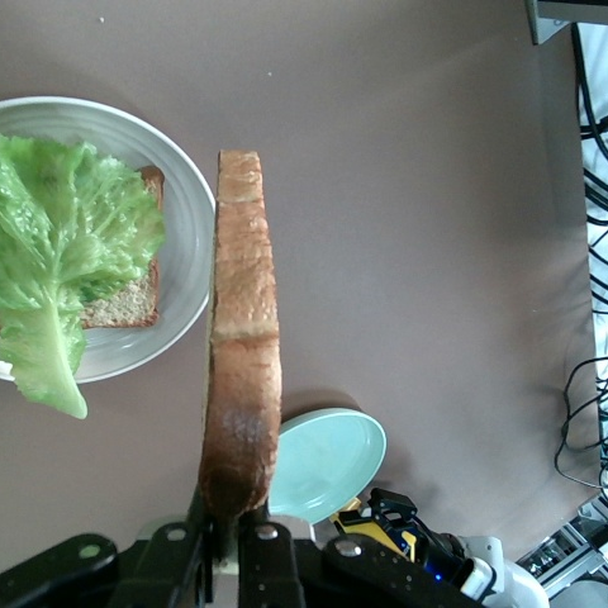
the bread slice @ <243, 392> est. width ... 1.7 cm
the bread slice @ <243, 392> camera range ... 11.5 cm
